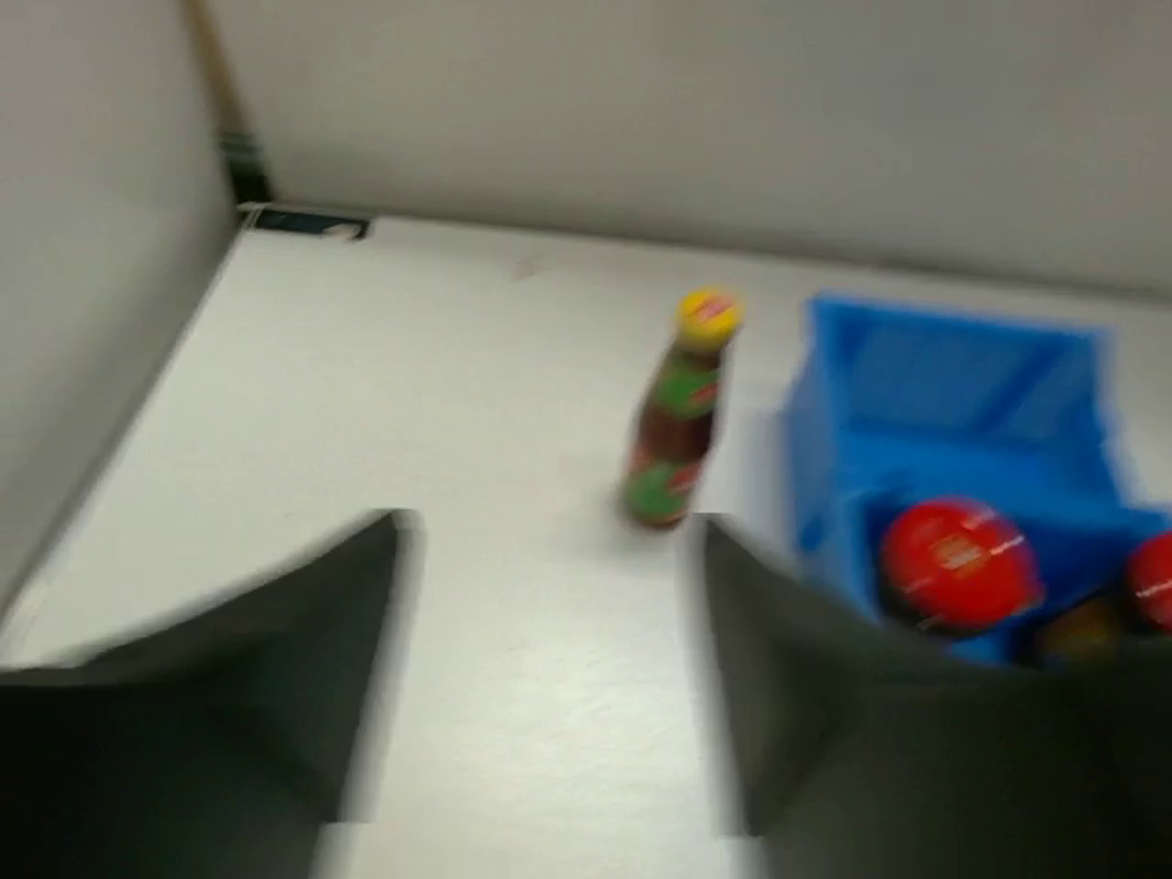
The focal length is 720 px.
Operator: Not the length, the width: how wide is the slim bottle at [678, 412]?
Robot: Roughly 0.041 m.
Operator: Next: the slim bottle at [678, 412] or the red-lid jar at [958, 566], which is closer to the camera?
Robot: Should be the red-lid jar.
